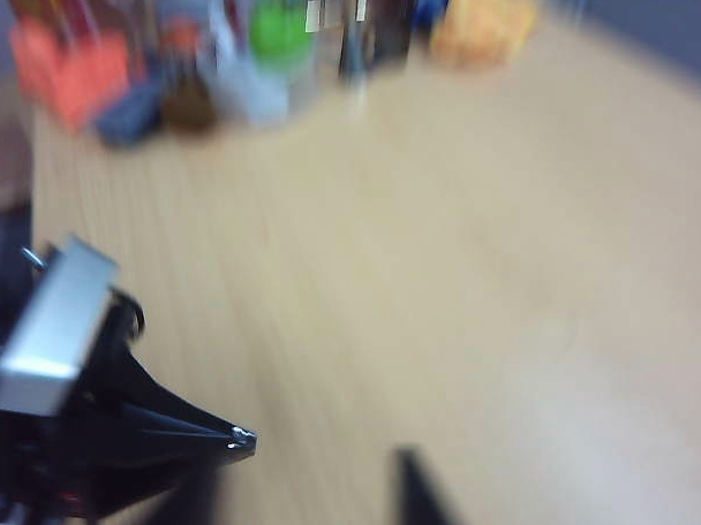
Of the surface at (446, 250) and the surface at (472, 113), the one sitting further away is the surface at (472, 113).
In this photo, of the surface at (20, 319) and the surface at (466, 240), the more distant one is the surface at (466, 240).
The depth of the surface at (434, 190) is 0.587 meters.
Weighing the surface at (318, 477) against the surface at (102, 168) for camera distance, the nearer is the surface at (318, 477).
